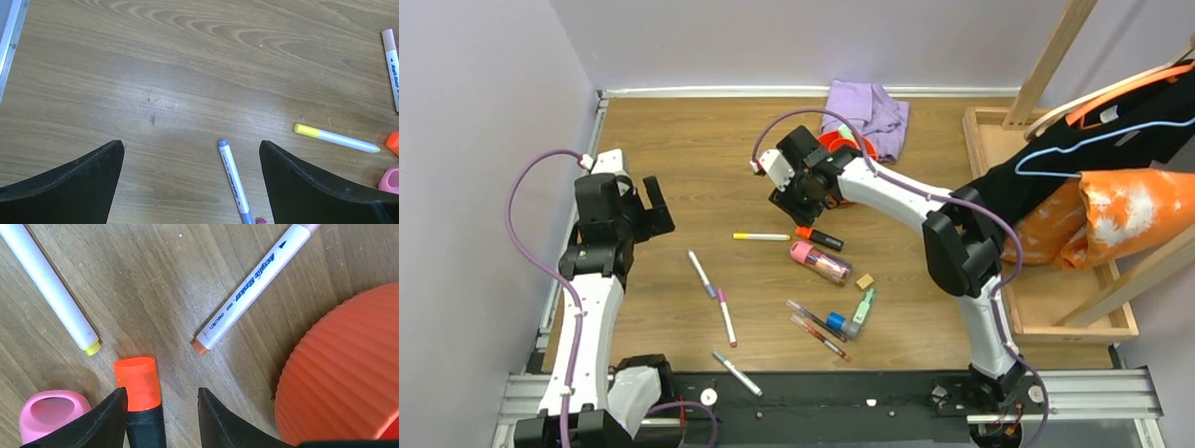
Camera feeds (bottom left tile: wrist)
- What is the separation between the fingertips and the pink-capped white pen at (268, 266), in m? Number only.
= 0.094
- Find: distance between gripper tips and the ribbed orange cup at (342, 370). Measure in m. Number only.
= 0.089
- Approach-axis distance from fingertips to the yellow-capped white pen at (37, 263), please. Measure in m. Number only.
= 0.057
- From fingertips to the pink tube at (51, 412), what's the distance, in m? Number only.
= 0.069
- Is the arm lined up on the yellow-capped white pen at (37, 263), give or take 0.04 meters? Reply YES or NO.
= NO
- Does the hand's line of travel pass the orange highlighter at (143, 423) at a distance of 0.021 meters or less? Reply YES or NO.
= NO
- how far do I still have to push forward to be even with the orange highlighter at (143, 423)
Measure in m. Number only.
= 0.005
